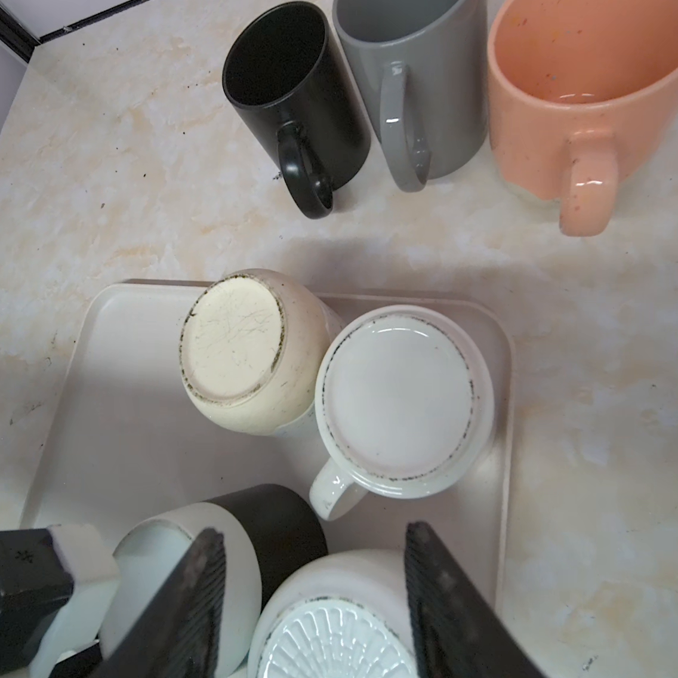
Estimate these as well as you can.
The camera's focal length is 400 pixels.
If a wipe transition reveals the image starting from the right edge, is the gripper revealed after or before the white mug at 406,398?
after

Setting something down next to the orange mug at 597,45 but not between the orange mug at 597,45 and the white mug at 406,398, which side of the orange mug at 597,45 should it go, right or left?
right

If objects are stored in an array ordered by image column, with index 0 at the left, which gets index 0: the larger black mug at 319,117 or the orange mug at 597,45?
the larger black mug

If you crop this photo a little at a time from the bottom edge, which of the white mug at 406,398 or the larger black mug at 319,117 gets cut off first?
the white mug

Comparing closeness to the camera, which of these claims is a mistake: the white mug at 406,398 is nearer or the larger black mug at 319,117 is nearer?
the larger black mug is nearer

Looking from the bottom of the picture upward, is the white mug at 406,398 seen earlier than the larger black mug at 319,117?
yes

